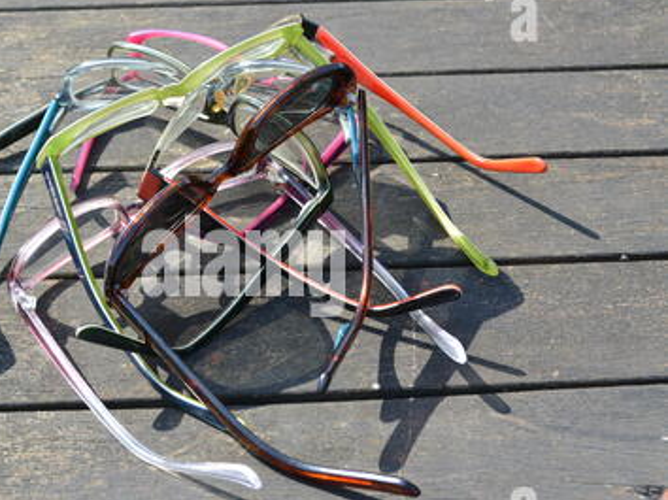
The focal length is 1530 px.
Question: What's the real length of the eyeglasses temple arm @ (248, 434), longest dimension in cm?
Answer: 14.5

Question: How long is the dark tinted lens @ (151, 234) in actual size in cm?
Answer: 4.7

